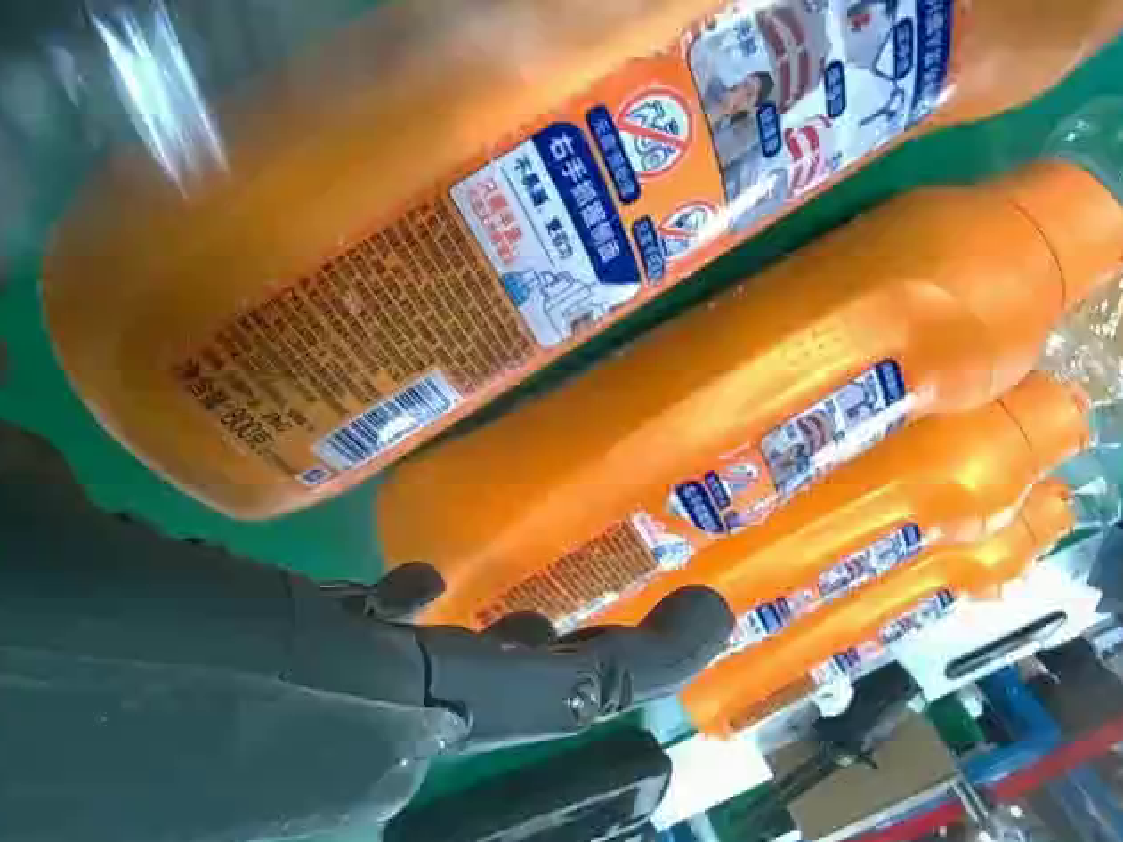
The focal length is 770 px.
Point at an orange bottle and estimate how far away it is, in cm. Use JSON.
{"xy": [735, 695], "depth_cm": 47.0}
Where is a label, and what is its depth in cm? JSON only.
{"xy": [698, 143], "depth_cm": 14.6}
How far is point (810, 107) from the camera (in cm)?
14.9
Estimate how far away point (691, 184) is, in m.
0.151
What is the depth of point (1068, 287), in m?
0.243
